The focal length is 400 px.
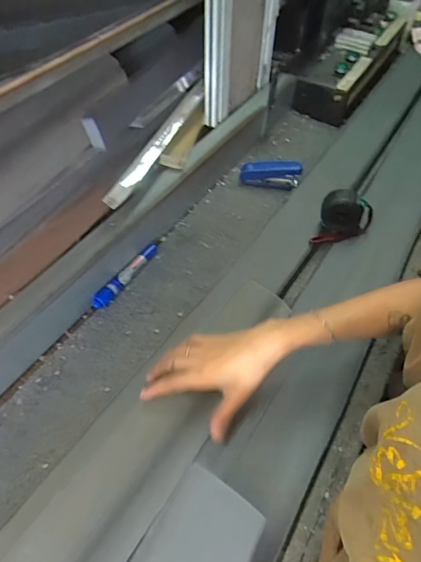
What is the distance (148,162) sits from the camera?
60.8cm

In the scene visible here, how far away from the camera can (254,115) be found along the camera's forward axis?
2.591 ft

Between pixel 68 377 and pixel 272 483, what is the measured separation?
0.283m

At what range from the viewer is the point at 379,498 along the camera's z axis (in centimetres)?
28.1

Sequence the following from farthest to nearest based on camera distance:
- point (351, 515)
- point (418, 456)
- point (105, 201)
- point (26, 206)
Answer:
point (105, 201)
point (26, 206)
point (351, 515)
point (418, 456)

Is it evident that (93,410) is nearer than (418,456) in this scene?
No

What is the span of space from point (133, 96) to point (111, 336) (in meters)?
0.381

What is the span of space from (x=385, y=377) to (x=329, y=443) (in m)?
0.127

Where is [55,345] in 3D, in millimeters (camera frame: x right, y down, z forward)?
(-214, 89, 555)

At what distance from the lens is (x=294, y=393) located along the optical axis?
485 mm

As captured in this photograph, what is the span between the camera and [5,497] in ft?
1.431

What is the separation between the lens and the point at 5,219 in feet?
1.672

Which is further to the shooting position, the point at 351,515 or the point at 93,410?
the point at 93,410

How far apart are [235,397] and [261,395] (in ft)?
0.192

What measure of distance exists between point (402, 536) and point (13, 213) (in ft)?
1.707

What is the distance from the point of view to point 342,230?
654mm

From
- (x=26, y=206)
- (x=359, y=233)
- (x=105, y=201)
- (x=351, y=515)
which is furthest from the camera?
(x=359, y=233)

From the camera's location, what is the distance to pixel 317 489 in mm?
440

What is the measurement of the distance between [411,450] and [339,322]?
7.11 inches

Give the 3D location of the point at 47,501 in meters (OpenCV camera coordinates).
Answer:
(-0.166, 0.223, 0.408)

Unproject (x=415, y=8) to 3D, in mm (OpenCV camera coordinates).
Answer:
(608, -805, 1190)

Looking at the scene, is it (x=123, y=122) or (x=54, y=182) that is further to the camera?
(x=123, y=122)

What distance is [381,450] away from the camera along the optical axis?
0.281 m
